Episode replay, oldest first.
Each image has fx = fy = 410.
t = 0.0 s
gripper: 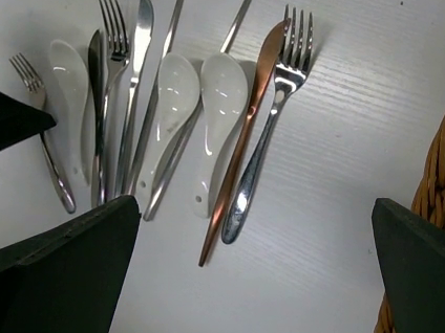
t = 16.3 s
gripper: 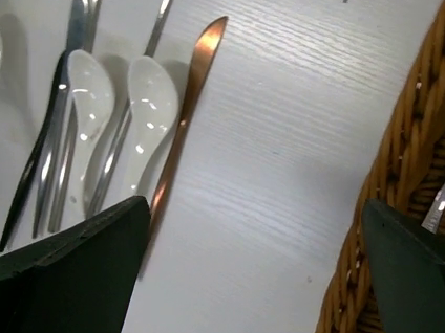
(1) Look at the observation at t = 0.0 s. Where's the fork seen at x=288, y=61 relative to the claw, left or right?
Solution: right
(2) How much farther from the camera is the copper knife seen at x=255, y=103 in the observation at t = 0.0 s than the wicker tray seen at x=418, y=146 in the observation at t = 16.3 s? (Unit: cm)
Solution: 14.4
